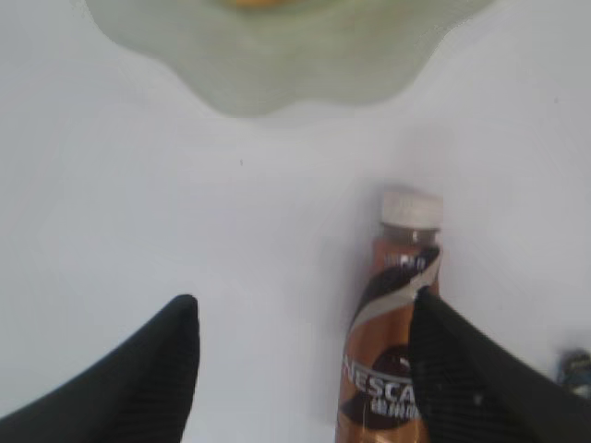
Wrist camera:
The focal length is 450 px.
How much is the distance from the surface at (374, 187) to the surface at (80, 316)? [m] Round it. About 0.21 m apart.
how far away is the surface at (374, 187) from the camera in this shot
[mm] Close to 277 mm.
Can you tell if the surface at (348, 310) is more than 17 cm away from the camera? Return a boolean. True
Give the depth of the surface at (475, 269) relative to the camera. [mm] The camera is 282 mm from the surface at (475, 269).
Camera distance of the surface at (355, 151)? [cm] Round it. It's about 27 cm away.
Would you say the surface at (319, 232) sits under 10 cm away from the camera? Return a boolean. False
